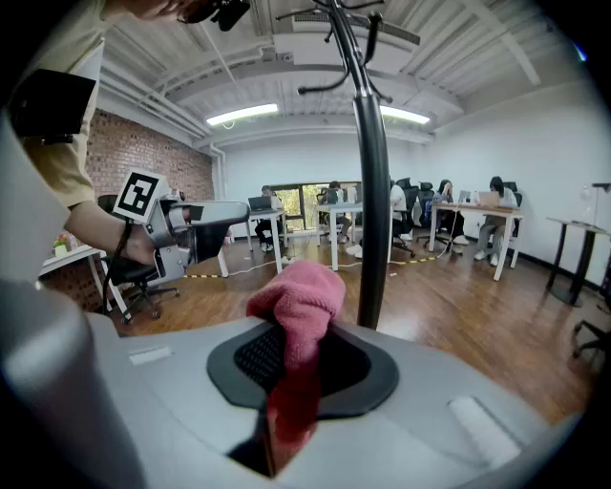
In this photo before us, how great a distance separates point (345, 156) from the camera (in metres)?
3.285

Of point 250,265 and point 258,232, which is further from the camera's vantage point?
point 258,232

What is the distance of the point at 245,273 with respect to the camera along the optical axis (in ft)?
5.498

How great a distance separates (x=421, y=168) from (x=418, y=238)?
2127 millimetres

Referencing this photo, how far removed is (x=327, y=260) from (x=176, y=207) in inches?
75.52

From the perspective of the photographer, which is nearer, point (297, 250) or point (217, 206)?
point (217, 206)

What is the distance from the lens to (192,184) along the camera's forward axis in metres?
2.349

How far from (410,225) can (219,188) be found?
4.025 meters

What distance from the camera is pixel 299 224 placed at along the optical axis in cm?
378.5

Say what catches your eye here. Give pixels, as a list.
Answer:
- brick wall [143, 153]

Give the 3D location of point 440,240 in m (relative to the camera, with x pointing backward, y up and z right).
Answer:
(-1.982, 0.016, 2.338)

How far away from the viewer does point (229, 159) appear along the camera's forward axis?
3.094 m

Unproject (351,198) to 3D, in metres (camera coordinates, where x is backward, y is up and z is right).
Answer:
(-1.488, 0.465, 0.491)

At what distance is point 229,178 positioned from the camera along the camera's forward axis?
3.220 m

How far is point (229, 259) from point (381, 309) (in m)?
2.248

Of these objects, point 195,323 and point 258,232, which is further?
point 258,232

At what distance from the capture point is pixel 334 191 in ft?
7.198

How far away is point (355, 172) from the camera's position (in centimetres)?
340.5
